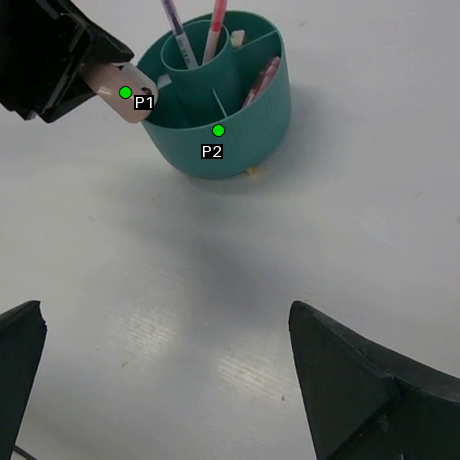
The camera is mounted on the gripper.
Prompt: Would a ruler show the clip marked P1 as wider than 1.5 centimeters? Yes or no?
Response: Yes.

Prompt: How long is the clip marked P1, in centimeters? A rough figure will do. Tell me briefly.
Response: My estimate is 5 centimeters.

